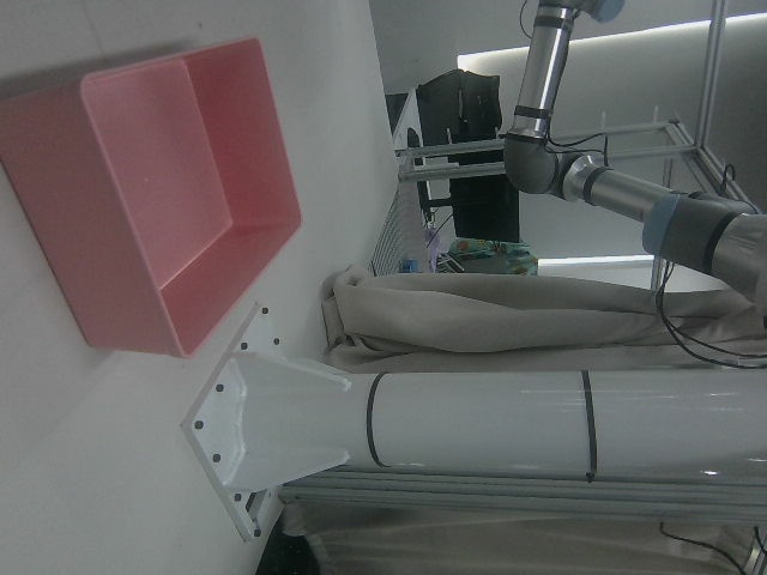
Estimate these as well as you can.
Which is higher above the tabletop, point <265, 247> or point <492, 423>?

Point <492, 423>

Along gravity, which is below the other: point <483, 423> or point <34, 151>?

Point <34, 151>

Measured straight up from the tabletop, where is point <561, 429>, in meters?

Roughly 0.423 m

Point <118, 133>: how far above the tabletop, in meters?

Roughly 0.000 m

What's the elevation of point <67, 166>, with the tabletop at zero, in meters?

Roughly 0.064 m

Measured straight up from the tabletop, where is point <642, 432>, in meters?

Roughly 0.509 m

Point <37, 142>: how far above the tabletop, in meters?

Roughly 0.046 m

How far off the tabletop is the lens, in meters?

Roughly 0.386 m

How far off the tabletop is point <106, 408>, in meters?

Roughly 0.000 m

